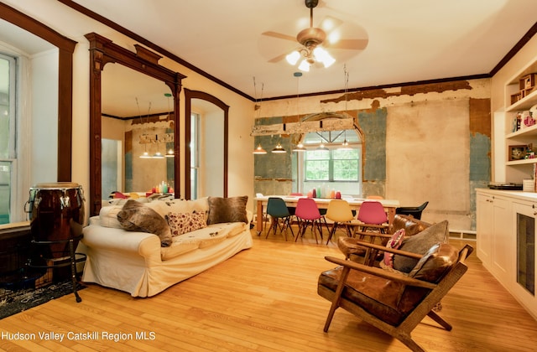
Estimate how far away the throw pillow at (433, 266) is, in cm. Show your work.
Edge pixels: (451, 244), (420, 280)
Actual span ≈ 30.8 cm
Span in the image = √((451 - 420)² + (280 - 244)²) = 48 px
Focal length ≈ 280 px
Distance = focal length × actual span / span in the image = 280 × 30.8 / 48 = 179.7 cm
